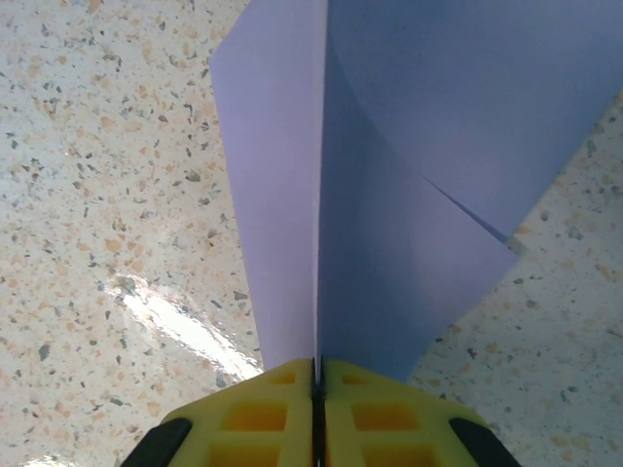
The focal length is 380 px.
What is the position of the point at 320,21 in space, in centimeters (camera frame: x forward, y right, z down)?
(10.8, 0.2, -6.2)

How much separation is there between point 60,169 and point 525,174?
0.450 ft

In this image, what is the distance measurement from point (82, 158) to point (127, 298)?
0.046 metres

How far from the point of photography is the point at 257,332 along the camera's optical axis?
0.109 meters

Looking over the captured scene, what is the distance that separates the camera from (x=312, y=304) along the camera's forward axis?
4.20 inches

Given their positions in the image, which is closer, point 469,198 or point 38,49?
point 469,198

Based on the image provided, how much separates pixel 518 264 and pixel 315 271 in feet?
0.177

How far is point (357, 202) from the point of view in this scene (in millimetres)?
106

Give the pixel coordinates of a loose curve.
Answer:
[409,146]

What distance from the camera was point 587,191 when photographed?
9.8 centimetres

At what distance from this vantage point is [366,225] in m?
0.106

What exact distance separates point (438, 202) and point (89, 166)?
0.106 meters

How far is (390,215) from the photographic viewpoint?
0.105 meters

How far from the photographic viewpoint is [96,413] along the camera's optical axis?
0.116 meters

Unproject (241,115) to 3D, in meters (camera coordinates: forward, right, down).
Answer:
(0.112, -0.021, -0.036)

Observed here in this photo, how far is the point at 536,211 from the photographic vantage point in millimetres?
100

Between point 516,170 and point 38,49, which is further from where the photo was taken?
point 38,49
